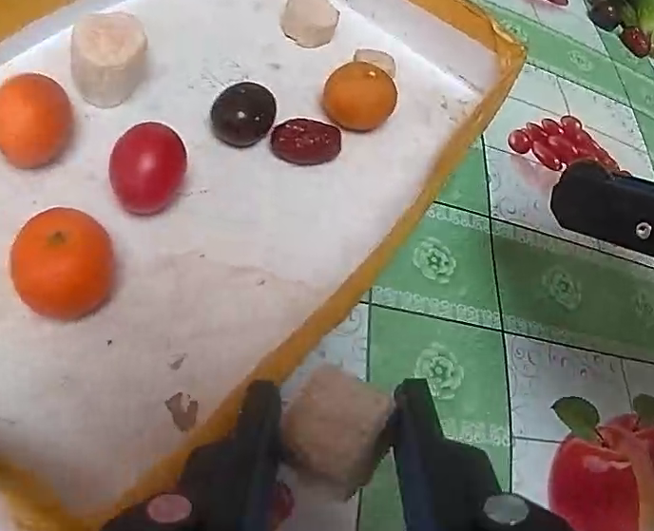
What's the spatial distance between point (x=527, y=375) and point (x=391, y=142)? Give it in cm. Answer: Approximately 12.1cm
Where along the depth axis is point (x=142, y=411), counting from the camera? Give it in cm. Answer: Approximately 17.2cm
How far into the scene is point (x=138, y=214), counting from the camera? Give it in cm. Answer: Approximately 20.8cm
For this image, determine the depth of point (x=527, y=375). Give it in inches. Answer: Approximately 8.7in
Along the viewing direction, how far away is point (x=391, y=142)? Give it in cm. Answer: Approximately 26.5cm
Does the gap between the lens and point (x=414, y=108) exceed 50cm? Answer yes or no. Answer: No
